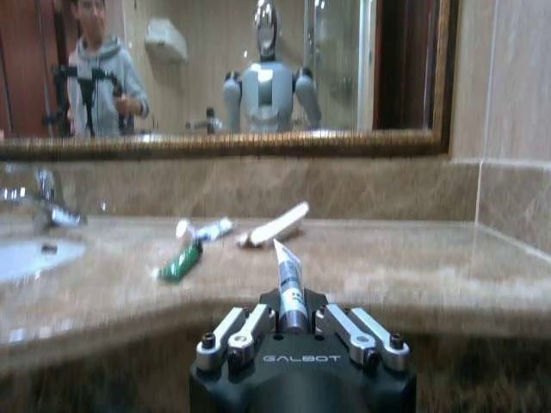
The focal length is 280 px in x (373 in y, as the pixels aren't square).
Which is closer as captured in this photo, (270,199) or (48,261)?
(48,261)

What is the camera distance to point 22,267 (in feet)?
1.65

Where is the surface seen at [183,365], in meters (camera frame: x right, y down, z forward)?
(-0.135, 0.164, 0.401)

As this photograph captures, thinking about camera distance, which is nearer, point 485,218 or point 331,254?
point 331,254

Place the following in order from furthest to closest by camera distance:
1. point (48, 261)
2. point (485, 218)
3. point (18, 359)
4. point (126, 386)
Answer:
point (485, 218), point (48, 261), point (126, 386), point (18, 359)

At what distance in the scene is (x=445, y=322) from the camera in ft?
1.17

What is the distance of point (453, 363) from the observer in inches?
14.13

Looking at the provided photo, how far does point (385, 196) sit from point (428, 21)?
343 millimetres

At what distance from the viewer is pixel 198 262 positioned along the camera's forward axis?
506 mm

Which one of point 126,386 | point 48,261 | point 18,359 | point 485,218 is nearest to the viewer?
point 18,359

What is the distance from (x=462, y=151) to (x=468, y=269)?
34.3 cm

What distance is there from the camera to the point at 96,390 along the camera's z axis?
0.40 metres

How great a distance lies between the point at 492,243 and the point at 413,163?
0.22 meters

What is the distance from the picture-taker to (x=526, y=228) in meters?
0.55

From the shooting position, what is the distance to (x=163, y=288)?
16.11 inches

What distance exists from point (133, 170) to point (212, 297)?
54.7 centimetres

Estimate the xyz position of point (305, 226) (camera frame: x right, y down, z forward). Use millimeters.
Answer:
(69, 27, 715)

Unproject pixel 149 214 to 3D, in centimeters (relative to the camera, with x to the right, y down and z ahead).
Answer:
(-36.9, 0.5, 80.5)

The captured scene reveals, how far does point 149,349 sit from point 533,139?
0.74 m

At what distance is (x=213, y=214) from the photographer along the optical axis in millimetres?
781

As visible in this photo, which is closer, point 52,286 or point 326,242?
point 52,286

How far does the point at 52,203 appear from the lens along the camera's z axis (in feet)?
2.37

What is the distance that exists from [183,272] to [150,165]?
433mm
